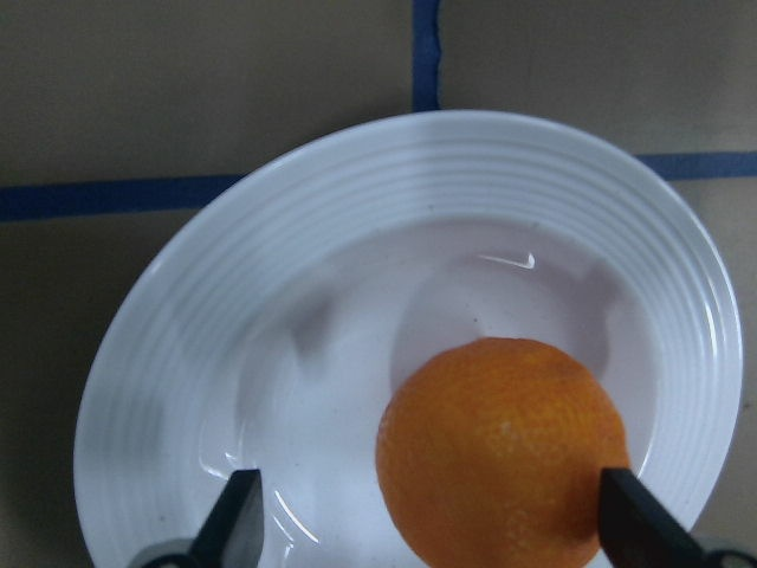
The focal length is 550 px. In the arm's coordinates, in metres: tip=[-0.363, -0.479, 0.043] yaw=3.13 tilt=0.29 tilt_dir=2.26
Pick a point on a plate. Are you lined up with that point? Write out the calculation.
Plate: pixel (400, 239)
Going straight down, the gripper lands at: (424, 482)
Error right in the image ~ -0.002 m
Error up in the image ~ 0.068 m
Image right, in the arm's axes = (cos(yaw), sin(yaw)) = (cos(3.13), sin(3.13)) = (-1.000, 0.012)
Image up, in the arm's axes = (-sin(yaw), cos(yaw)) = (-0.012, -1.000)
Move = error right * image right + error up * image up = -0.002 * (-1.000, 0.012) + 0.068 * (-0.012, -1.000) = (0.001, -0.068) m
New position = tip + move = (-0.363, -0.479) + (0.001, -0.068) = (-0.362, -0.547) m
Distance to move = sqrt(0.001**2 + (-0.068)**2) = 0.068 m
Lined up (within 0.02 m)? 0.068 >= 0.02, so no
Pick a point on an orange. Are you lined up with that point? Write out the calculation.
Orange: pixel (500, 434)
Going straight down, the gripper lands at: (424, 482)
Error right in the image ~ 0.016 m
Error up in the image ~ 0.025 m
Image right, in the arm's axes = (cos(yaw), sin(yaw)) = (cos(3.13), sin(3.13)) = (-1.000, 0.012)
Image up, in the arm's axes = (-sin(yaw), cos(yaw)) = (-0.012, -1.000)
Move = error right * image right + error up * image up = 0.016 * (-1.000, 0.012) + 0.025 * (-0.012, -1.000) = (-0.016, -0.025) m
New position = tip + move = (-0.363, -0.479) + (-0.016, -0.025) = (-0.379, -0.504) m
Distance to move = sqrt((-0.016)**2 + (-0.025)**2) = 0.030 m
Lined up (within 0.02 m)? 0.030 >= 0.02, so no
